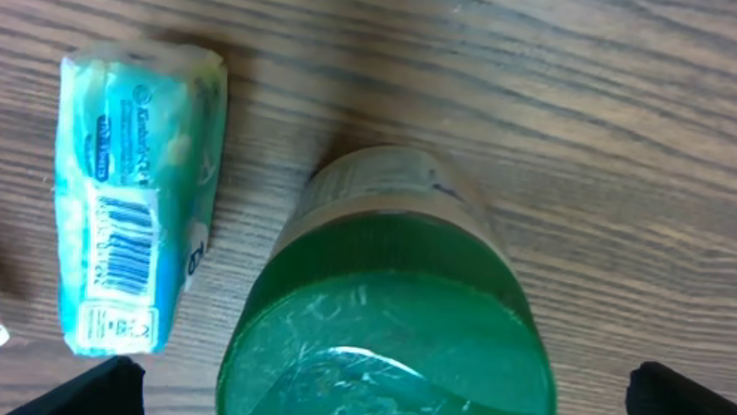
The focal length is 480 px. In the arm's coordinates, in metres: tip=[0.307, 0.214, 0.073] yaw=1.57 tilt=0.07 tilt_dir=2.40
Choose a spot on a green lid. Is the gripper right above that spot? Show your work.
Green lid: at (381, 374)
Where the gripper would land: (397, 384)
Offset right in the picture ≈ -0.003 m
Offset up in the picture ≈ 0.007 m
Picture right, in the arm's axes = (cos(yaw), sin(yaw)) = (cos(1.57), sin(1.57)) = (0.001, 1.000)
Picture up, in the arm's axes = (-sin(yaw), cos(yaw)) = (-1.000, 0.001)
Move = offset right × picture right + offset up × picture up = -0.003 × (0.001, 1.000) + 0.007 × (-1.000, 0.001) = (-0.007, -0.003) m
Goal = tip + move = (0.307, 0.214) + (-0.007, -0.003) = (0.300, 0.211) m
Length of the move = √((-0.007)² + (-0.003)²) = 0.008 m
Lined up (within 0.02 m)? 0.008 < 0.02, so yes
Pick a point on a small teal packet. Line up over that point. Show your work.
Small teal packet: at (127, 240)
Where the gripper would land: (397, 384)
Offset right in the picture ≈ -0.064 m
Offset up in the picture ≈ 0.018 m
Picture right, in the arm's axes = (cos(yaw), sin(yaw)) = (cos(1.57), sin(1.57)) = (0.001, 1.000)
Picture up, in the arm's axes = (-sin(yaw), cos(yaw)) = (-1.000, 0.001)
Move = offset right × picture right + offset up × picture up = -0.064 × (0.001, 1.000) + 0.018 × (-1.000, 0.001) = (-0.018, -0.064) m
Goal = tip + move = (0.307, 0.214) + (-0.018, -0.064) = (0.289, 0.150) m
Length of the move = √((-0.018)² + (-0.064)²) = 0.066 m
Lined up before moving (within 0.02 m)? 0.066 ≥ 0.02, so no
